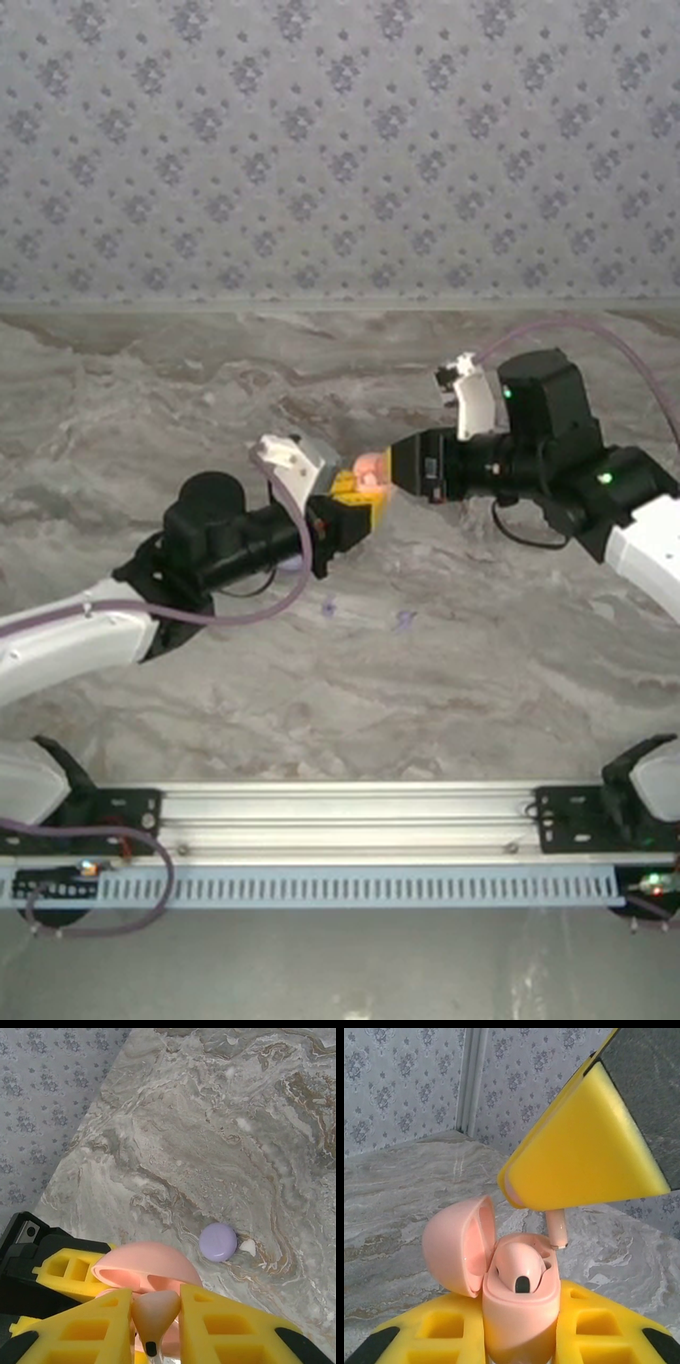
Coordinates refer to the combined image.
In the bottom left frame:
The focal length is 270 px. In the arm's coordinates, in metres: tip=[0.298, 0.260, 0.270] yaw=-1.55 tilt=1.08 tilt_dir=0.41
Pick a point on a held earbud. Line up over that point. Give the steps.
Held earbud: pixel (155, 1309)
Where the gripper would land: (156, 1299)
Gap right in the picture: about 0.006 m
Gap up in the picture: about -0.004 m
Picture right, in the arm's axes = (cos(yaw), sin(yaw)) = (cos(-1.55), sin(-1.55)) = (0.021, -1.000)
Picture up, in the arm's axes = (-sin(yaw), cos(yaw)) = (1.000, 0.021)
Move = gap right * picture right + gap up * picture up = 0.006 * (0.021, -1.000) + (-0.004) * (1.000, 0.021) = (-0.004, -0.006) m
Goal = tip + move = (0.298, 0.260) + (-0.004, -0.006) = (0.294, 0.254) m
Length of the move = sqrt((-0.004)^2 + (-0.006)^2) = 0.007 m
Already lined up (within 0.02 m)? 0.007 < 0.02, so yes
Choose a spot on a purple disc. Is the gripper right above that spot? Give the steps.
Purple disc: pixel (218, 1241)
Where the gripper would land: (156, 1299)
Gap right in the picture: about -0.068 m, ignoring height (the point only appears right of the landing spot because of the viewpoint)
Gap up in the picture: about 0.098 m
Picture right, in the arm's axes = (cos(yaw), sin(yaw)) = (cos(-1.55), sin(-1.55)) = (0.021, -1.000)
Picture up, in the arm's axes = (-sin(yaw), cos(yaw)) = (1.000, 0.021)
Move = gap right * picture right + gap up * picture up = -0.068 * (0.021, -1.000) + 0.098 * (1.000, 0.021) = (0.097, 0.070) m
Goal = tip + move = (0.298, 0.260) + (0.097, 0.070) = (0.395, 0.330) m
Length of the move = sqrt(0.097^2 + 0.070^2) = 0.120 m
Lined up (within 0.02 m)? 0.120 >= 0.02, so no
